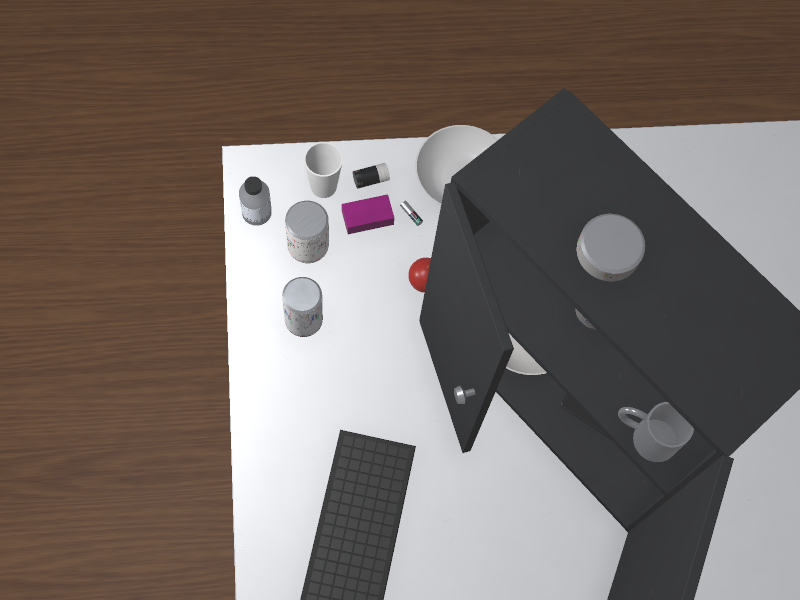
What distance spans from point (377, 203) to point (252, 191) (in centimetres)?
23.3

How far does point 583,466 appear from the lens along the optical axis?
6.737 ft

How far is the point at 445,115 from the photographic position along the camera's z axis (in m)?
3.276

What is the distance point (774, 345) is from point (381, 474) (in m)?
0.718

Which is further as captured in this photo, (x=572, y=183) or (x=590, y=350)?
(x=590, y=350)

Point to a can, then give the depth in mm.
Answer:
[610, 247], 1587 mm

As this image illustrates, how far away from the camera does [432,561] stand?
78.65 inches

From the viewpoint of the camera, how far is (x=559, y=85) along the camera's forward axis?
3328mm

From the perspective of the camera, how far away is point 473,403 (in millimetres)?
1855

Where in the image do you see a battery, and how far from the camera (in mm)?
[371,175], 2210 mm

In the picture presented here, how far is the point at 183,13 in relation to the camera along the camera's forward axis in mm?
3349

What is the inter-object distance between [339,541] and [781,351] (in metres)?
0.784

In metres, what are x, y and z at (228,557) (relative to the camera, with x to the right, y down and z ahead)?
(-0.395, 0.593, 2.827)

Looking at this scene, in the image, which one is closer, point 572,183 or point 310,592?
point 572,183

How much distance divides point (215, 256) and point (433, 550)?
1.316m

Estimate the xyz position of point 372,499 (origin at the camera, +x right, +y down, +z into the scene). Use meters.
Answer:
(-0.045, 0.327, 2.012)

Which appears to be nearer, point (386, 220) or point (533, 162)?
point (533, 162)

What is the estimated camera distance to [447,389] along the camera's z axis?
2.045 meters

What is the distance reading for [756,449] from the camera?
2094mm
